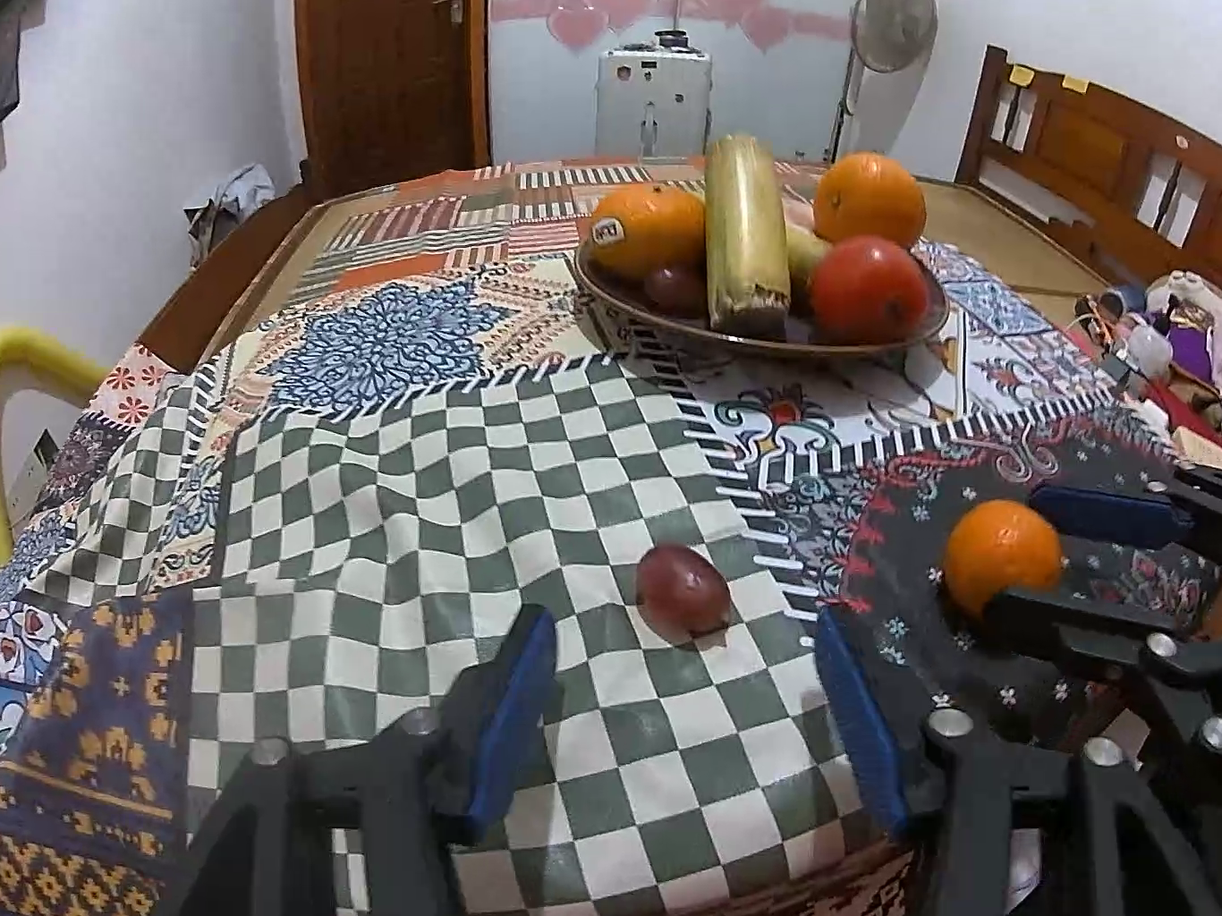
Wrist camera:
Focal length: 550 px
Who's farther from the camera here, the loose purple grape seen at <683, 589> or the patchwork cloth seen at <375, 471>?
patchwork cloth

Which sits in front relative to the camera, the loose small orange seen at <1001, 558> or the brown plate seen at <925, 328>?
loose small orange

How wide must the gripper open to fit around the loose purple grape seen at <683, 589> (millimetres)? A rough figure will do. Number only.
24

